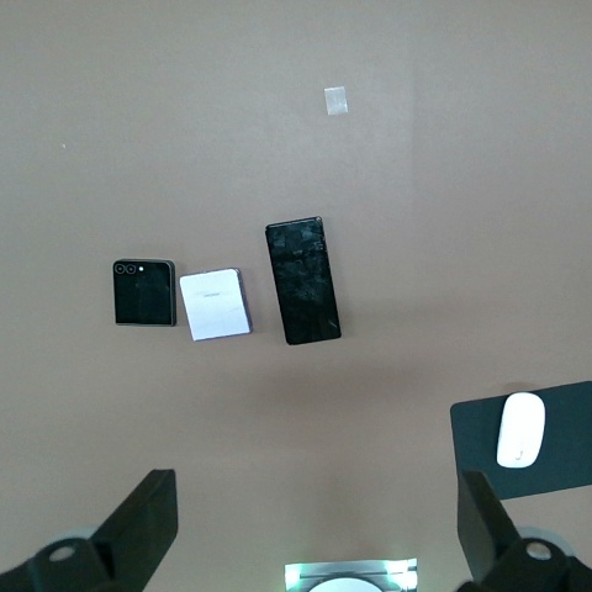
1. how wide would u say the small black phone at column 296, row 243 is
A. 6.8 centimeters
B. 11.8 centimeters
A.
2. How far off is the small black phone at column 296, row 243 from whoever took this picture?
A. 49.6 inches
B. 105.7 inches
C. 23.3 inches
C.
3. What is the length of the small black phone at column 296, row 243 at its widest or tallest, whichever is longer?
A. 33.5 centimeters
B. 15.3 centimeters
B.
